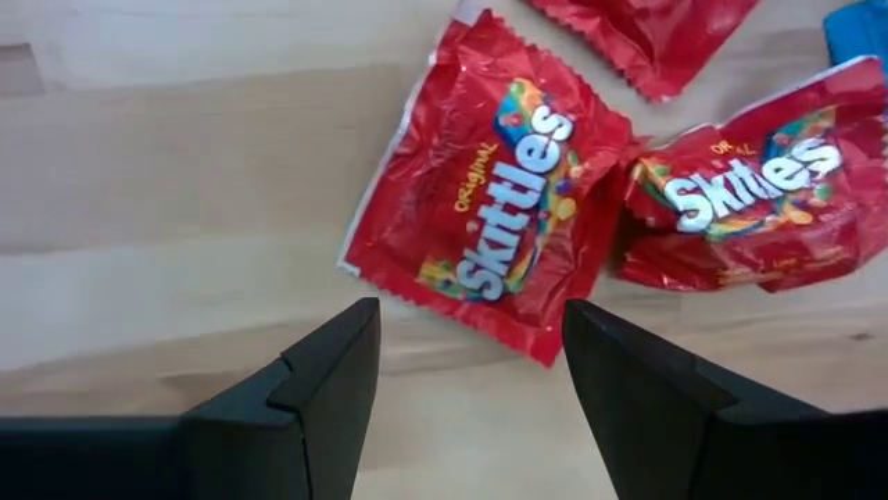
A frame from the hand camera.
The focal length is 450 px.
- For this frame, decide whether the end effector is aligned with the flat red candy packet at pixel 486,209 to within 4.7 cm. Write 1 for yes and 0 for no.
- 1
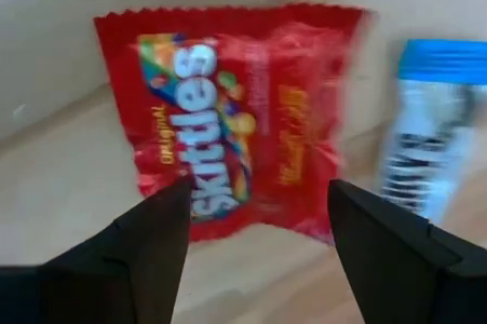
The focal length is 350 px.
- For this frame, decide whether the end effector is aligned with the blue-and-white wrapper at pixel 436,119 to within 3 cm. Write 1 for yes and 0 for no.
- 0
